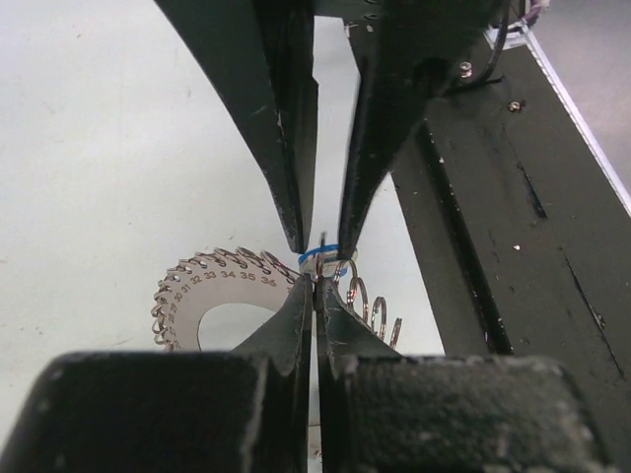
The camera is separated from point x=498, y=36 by 0.33 m.
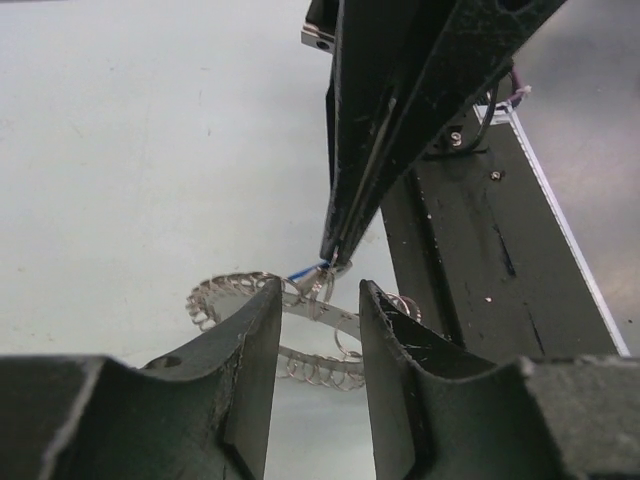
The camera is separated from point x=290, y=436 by 0.28 m.
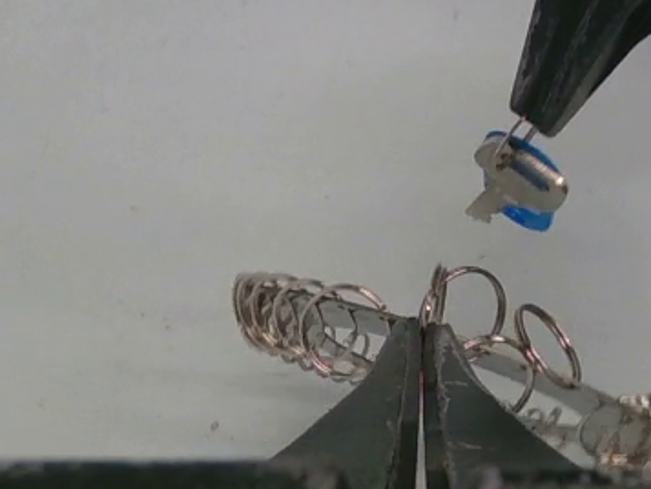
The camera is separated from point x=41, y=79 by 0.47 m.
